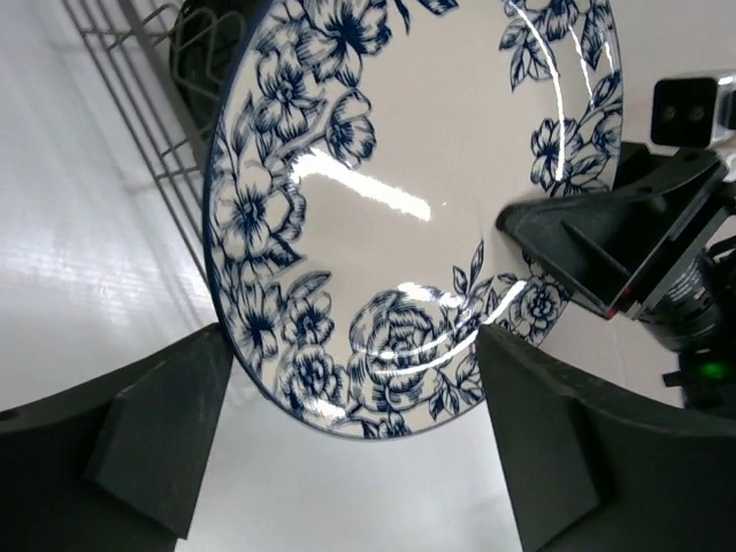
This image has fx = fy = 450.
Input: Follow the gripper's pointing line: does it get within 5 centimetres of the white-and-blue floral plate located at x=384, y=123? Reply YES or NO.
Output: YES
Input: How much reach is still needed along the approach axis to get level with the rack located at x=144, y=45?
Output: 30.2 centimetres
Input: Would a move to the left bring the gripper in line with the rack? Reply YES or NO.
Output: YES
